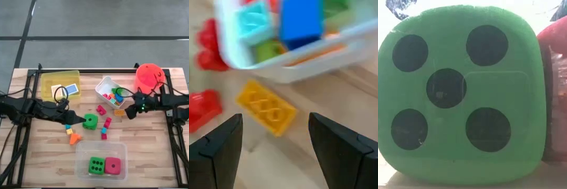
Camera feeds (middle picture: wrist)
The side offset from the fingertips to the yellow block at (x=266, y=107) works out to 0.7 centimeters left.
The remaining forward travel before the fingers are even with the yellow block at (x=266, y=107) is 6.5 centimeters.
